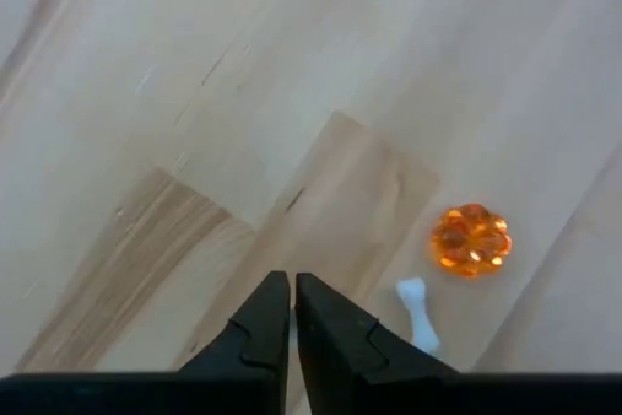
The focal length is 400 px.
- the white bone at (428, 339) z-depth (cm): 13.2
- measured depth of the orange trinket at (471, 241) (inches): 4.9
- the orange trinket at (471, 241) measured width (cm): 2.3
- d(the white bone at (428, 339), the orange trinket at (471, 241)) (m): 0.036
